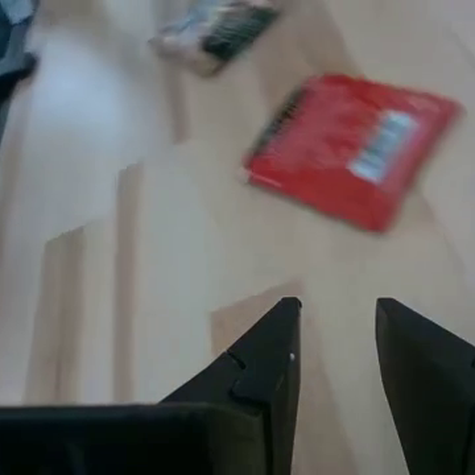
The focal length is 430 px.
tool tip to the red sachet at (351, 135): 8.8 cm.
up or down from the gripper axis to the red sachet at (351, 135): Up.
